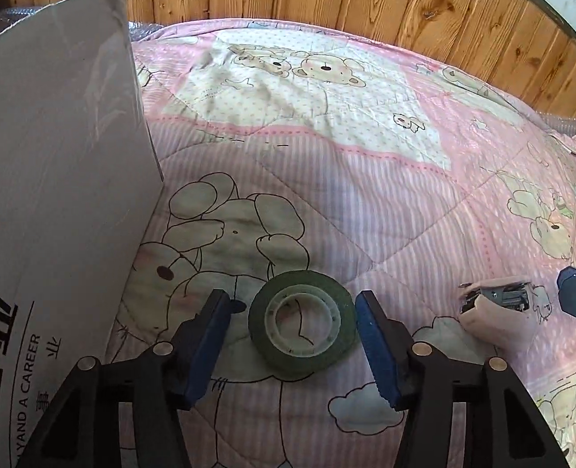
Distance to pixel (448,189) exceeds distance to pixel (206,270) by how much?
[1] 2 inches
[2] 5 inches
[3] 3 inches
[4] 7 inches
1
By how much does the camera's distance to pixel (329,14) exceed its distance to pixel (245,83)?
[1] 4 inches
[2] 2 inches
2
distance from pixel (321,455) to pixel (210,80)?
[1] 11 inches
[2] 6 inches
1
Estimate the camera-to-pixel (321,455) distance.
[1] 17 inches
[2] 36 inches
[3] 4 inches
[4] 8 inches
3
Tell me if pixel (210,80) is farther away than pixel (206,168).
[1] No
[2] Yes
2
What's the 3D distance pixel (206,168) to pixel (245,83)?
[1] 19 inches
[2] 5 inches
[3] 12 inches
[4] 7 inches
2
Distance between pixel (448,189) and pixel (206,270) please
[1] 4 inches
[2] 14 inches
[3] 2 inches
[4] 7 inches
4
